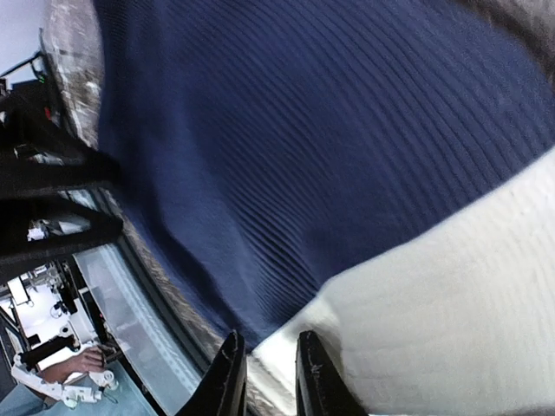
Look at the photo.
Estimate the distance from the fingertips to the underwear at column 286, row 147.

0.07 m.

